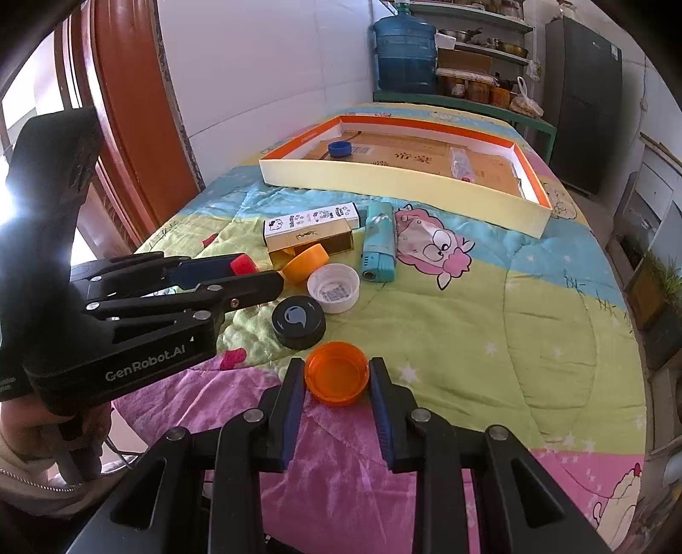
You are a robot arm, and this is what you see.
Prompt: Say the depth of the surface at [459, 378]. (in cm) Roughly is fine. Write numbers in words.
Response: Twelve centimetres

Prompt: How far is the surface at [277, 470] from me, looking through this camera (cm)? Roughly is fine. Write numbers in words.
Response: Six centimetres

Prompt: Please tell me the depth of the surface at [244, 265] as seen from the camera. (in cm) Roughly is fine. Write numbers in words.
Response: Sixteen centimetres

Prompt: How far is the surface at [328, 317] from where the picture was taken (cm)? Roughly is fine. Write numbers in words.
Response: Fifteen centimetres

